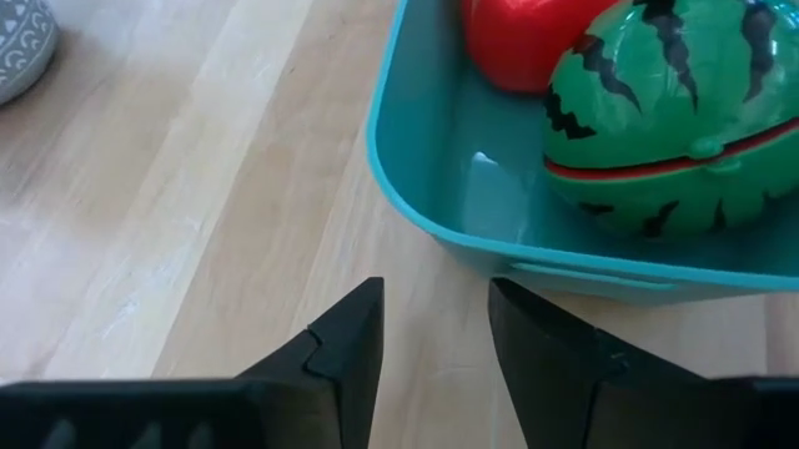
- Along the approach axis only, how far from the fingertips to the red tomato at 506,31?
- 4.7 cm.
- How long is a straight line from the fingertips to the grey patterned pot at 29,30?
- 25.5 cm.
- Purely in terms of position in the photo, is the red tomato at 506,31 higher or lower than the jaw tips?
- Higher.
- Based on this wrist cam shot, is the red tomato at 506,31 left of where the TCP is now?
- No.
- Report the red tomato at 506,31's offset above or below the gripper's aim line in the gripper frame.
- Up: 7.1 cm.
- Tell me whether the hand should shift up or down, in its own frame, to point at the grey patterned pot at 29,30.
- Up.
